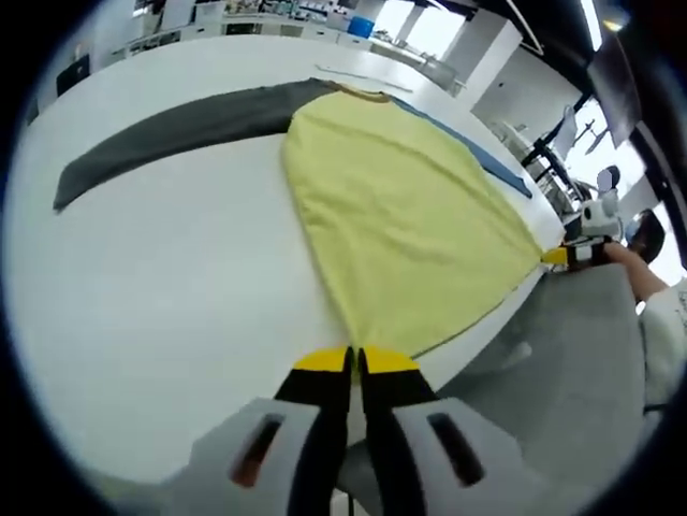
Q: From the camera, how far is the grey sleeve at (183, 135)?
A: 163 millimetres or so.
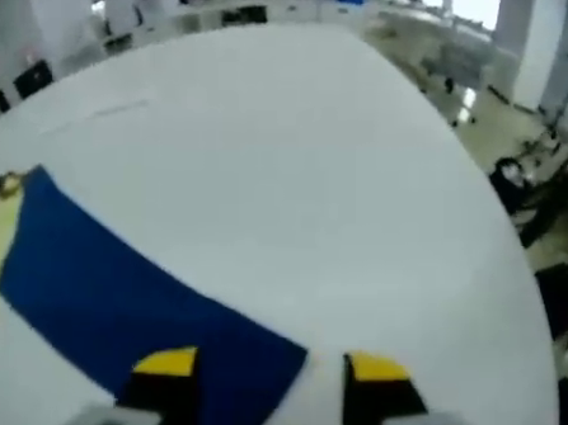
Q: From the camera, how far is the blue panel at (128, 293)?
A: 163 millimetres or so.
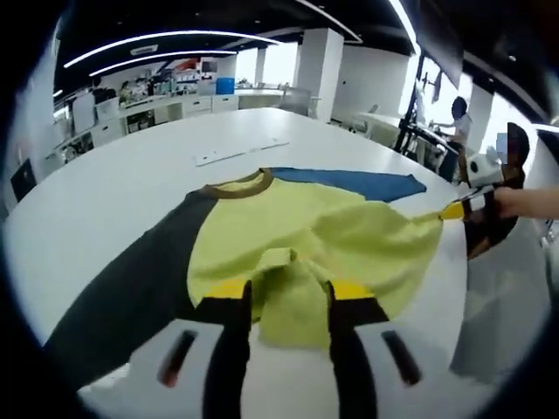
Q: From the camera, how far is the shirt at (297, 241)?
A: 227 millimetres or so.
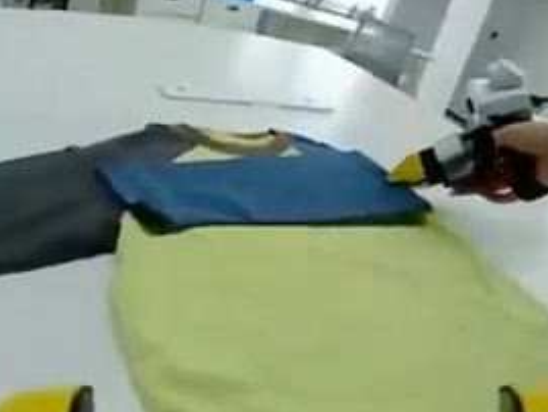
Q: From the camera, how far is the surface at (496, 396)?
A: 244 millimetres or so.
